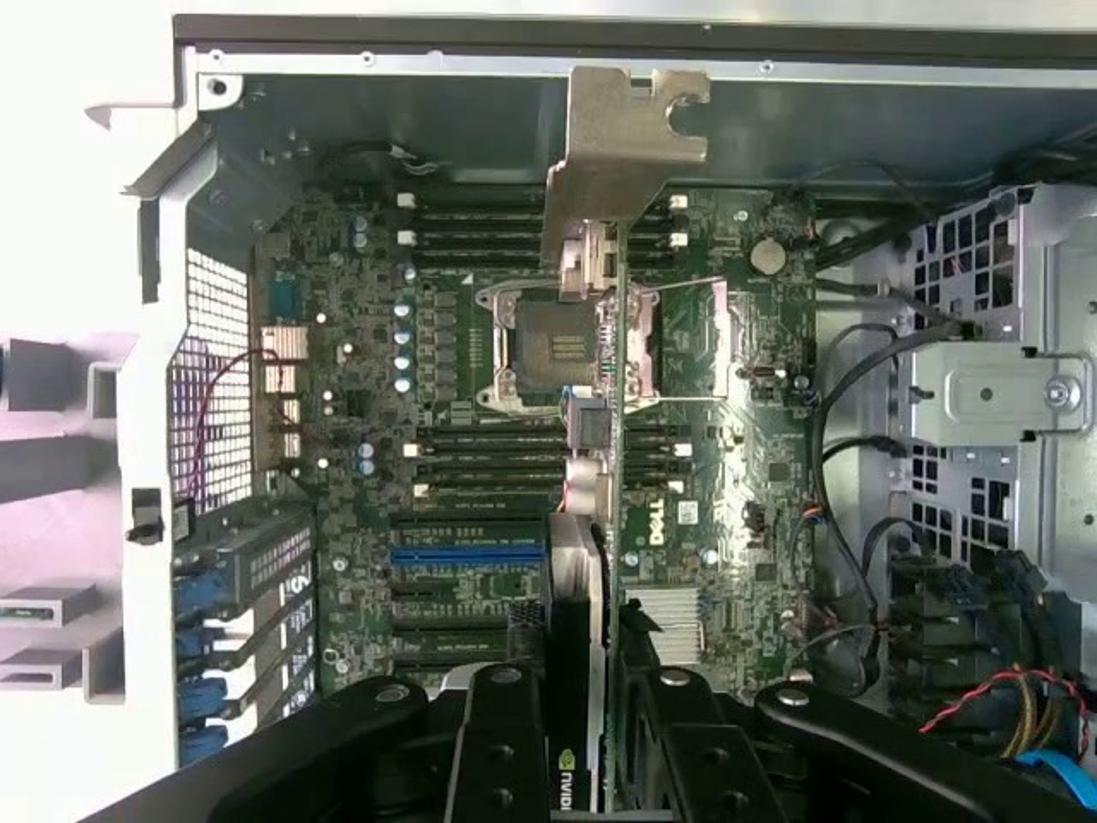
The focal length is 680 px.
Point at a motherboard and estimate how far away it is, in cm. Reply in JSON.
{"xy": [439, 386], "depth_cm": 37.4}
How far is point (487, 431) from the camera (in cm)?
37.8
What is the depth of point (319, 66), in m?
0.23
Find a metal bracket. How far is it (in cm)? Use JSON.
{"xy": [977, 393], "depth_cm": 30.9}
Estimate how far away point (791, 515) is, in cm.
38.8
